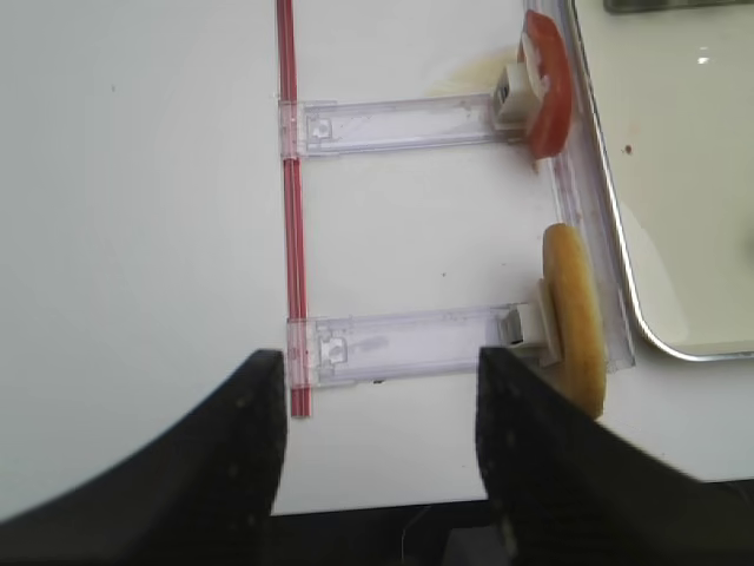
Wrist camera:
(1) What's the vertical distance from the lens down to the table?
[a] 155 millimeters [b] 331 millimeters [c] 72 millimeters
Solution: b
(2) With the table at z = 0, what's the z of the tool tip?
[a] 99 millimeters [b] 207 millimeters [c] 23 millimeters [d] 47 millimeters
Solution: b
